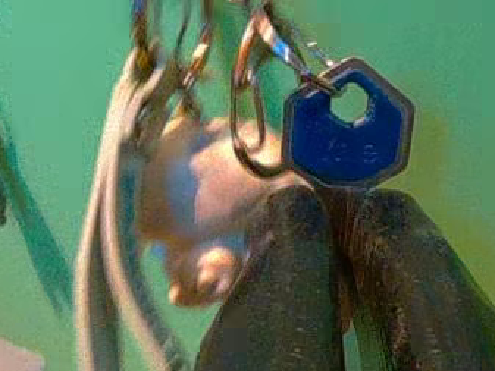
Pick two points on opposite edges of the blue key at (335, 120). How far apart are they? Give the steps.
Real size ≈ 2.0 cm
Edges: (286, 117), (412, 126)
Size in the image = √((412 − 286)² + (126 − 117)²) = 126 px
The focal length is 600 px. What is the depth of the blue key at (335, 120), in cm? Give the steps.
Depth = focal length × real size ÷ size in the image = 600 × 2.0 ÷ 126 = 9.5 cm
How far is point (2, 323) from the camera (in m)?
0.255
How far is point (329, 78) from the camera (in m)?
0.092
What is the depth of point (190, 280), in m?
0.108
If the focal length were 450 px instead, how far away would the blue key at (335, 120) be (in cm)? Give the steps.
Depth = focal length × real size ÷ size in the image = 450 × 2.0 ÷ 126 = 7.1 cm
